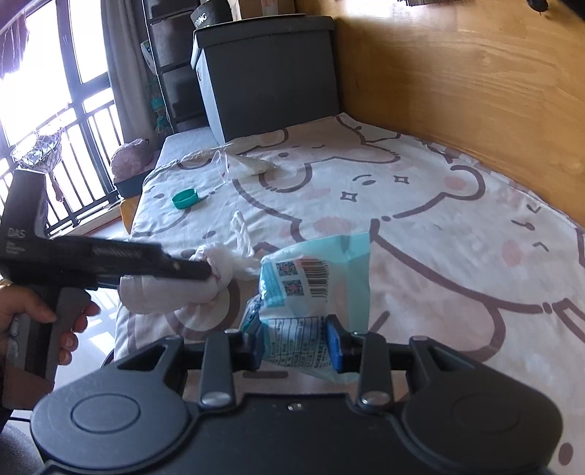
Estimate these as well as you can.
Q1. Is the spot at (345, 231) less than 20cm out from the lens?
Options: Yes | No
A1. No

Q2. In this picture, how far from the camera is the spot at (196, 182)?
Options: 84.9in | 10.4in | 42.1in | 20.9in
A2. 20.9in

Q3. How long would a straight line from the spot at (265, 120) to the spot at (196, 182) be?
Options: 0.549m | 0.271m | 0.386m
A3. 0.271m

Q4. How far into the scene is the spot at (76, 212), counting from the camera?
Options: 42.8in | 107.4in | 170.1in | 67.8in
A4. 67.8in

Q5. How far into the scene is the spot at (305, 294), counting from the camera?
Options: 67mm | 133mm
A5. 133mm

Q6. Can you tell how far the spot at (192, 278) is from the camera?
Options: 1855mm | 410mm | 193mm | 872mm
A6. 193mm

